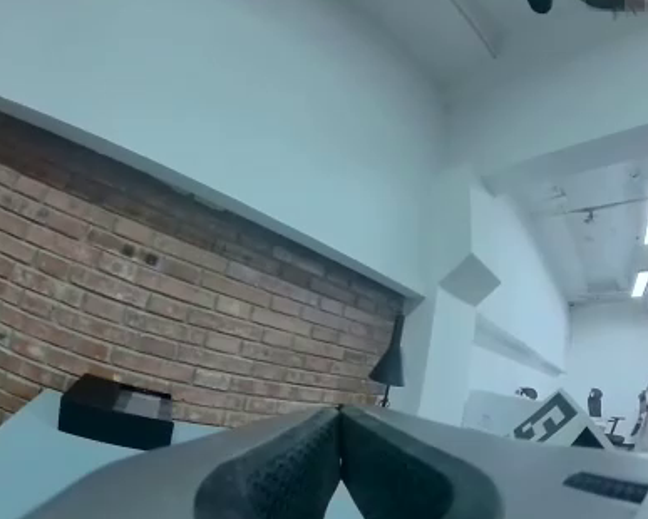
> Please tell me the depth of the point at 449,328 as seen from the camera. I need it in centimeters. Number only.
109.2
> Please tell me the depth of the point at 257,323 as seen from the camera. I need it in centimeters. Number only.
81.1
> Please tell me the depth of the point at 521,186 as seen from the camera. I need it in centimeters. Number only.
118.2
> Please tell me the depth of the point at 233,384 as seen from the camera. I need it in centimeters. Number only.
72.9
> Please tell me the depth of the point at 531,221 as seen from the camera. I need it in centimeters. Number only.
253.8
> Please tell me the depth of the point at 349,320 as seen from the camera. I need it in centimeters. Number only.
102.1
